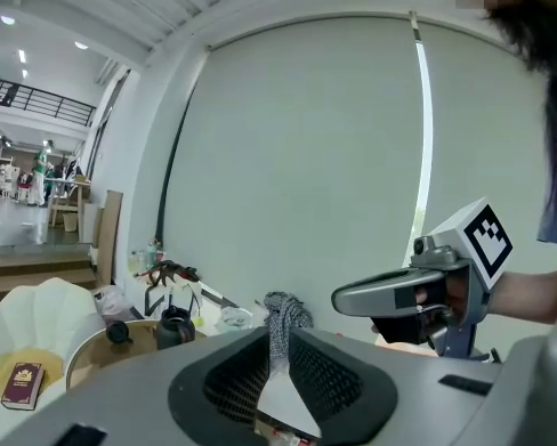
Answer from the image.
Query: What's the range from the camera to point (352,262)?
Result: around 0.681 meters
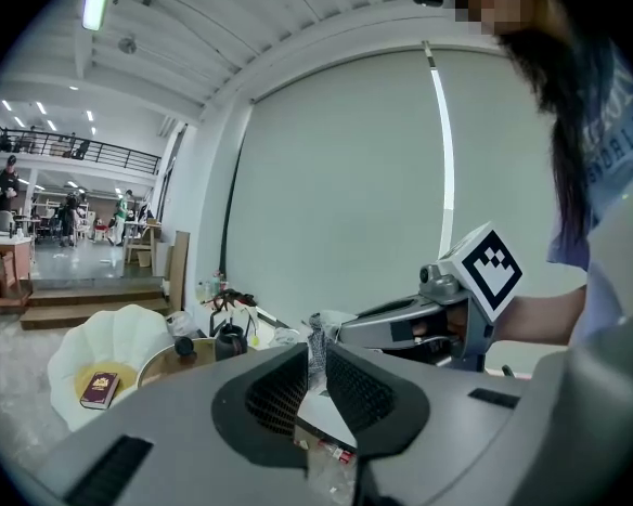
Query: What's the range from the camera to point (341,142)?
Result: around 0.861 meters
